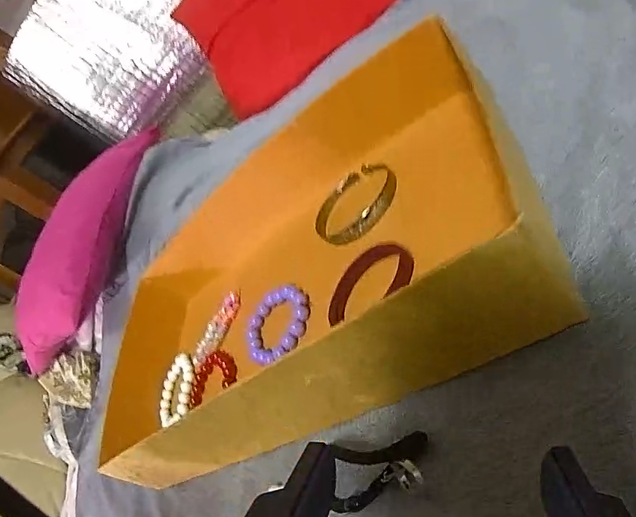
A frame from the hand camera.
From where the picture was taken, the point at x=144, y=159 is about 70cm away.
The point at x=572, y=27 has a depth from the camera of 23cm.
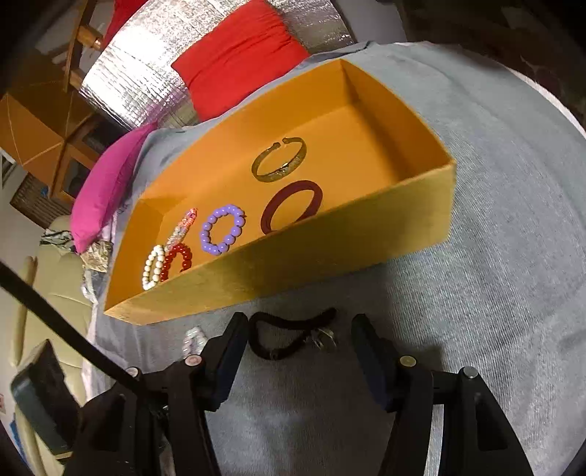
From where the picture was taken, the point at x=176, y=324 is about 21cm away.
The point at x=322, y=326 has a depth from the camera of 13cm.
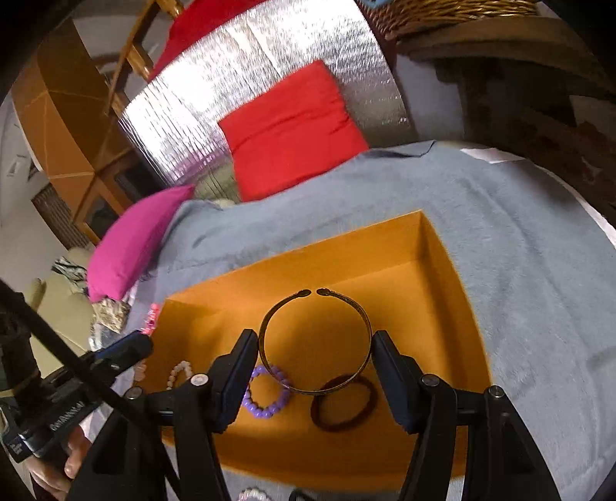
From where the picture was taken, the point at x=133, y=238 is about 46cm away.
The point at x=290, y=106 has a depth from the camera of 57cm.
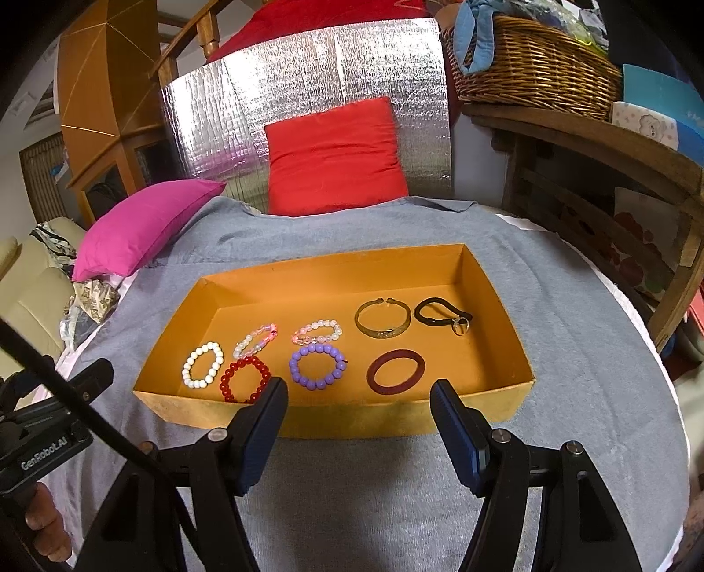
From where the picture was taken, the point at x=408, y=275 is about 33cm away.
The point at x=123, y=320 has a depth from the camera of 42cm.
